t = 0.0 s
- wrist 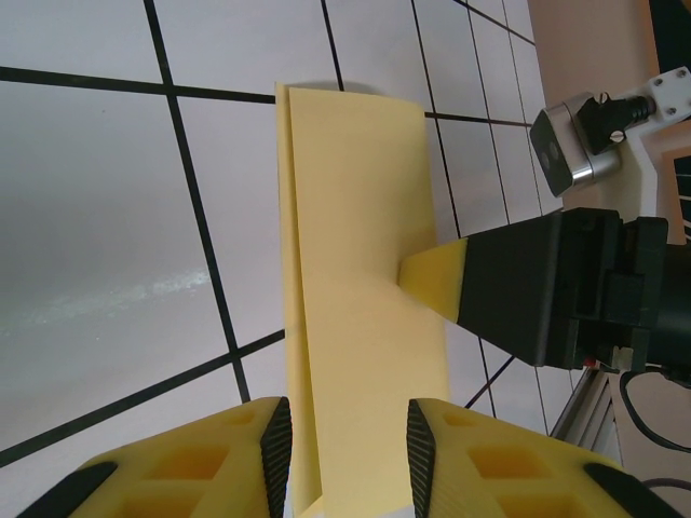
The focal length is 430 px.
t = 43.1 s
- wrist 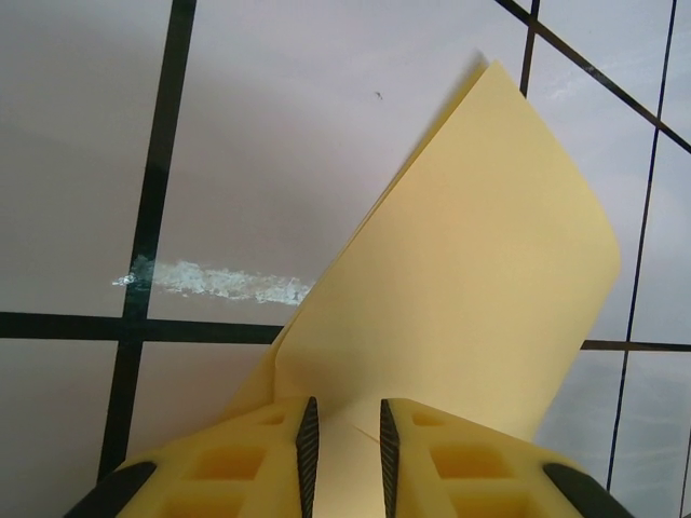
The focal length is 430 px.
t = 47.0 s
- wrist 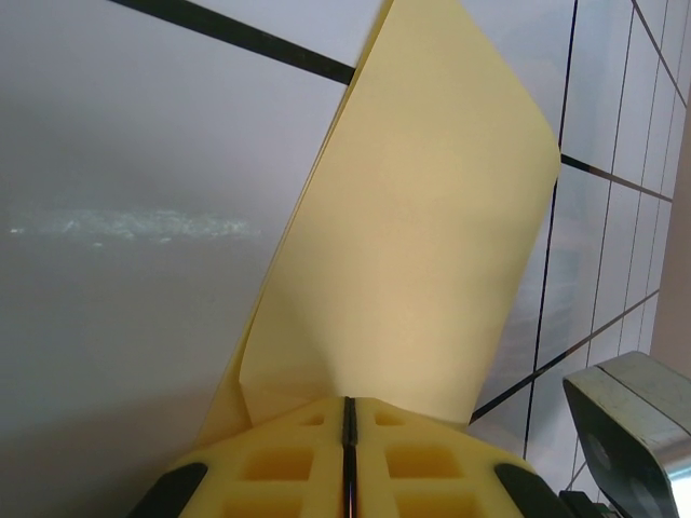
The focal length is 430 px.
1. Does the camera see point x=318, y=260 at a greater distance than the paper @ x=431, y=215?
no
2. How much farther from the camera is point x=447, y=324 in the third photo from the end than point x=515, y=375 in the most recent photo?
103 mm
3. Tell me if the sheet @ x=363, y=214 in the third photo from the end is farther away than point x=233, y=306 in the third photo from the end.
yes
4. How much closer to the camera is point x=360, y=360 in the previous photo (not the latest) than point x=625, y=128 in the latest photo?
165 mm
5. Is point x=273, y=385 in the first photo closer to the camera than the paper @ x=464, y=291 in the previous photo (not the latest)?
no
